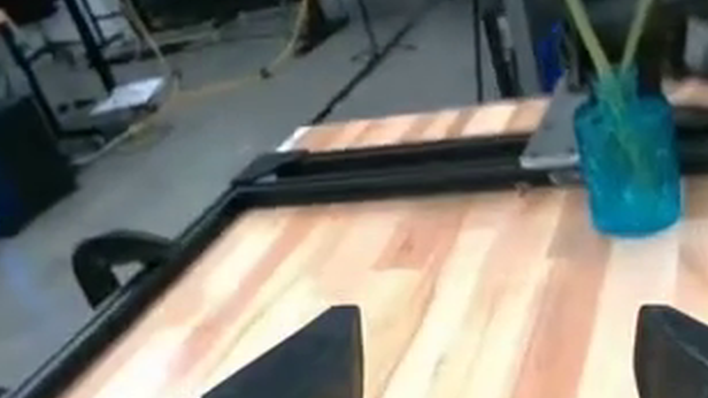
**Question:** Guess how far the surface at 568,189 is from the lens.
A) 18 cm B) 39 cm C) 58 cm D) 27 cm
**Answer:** C

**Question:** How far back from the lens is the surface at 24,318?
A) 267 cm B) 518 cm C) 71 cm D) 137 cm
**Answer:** A

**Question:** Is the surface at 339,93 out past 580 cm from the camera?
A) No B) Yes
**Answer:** A

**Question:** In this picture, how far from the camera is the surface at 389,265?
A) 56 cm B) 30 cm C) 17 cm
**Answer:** A

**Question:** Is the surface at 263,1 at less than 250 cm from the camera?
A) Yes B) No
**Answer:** B

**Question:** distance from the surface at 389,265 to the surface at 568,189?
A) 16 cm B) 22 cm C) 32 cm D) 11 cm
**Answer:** A

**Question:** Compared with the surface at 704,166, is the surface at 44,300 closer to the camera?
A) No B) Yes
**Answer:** A

